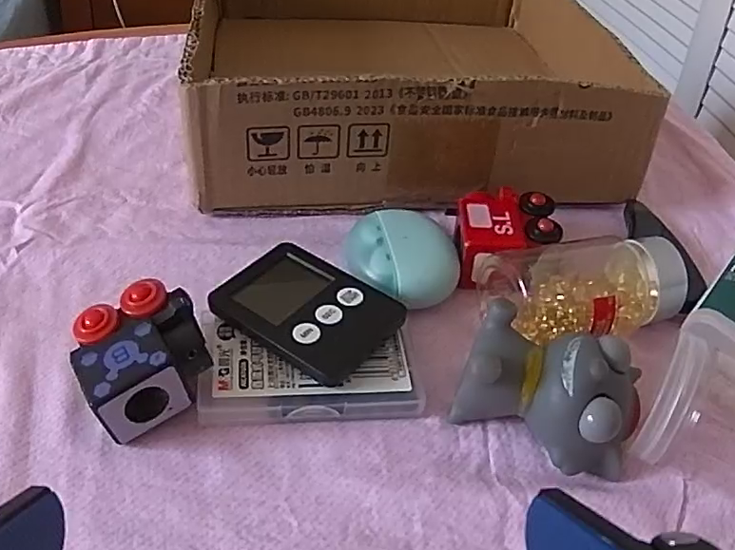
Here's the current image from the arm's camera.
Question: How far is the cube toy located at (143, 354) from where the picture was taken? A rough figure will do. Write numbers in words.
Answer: twenty-five centimetres

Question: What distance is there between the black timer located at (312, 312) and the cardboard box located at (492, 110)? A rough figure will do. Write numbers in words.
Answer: fourteen centimetres

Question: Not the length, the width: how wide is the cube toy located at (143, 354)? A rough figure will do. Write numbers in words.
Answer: five centimetres

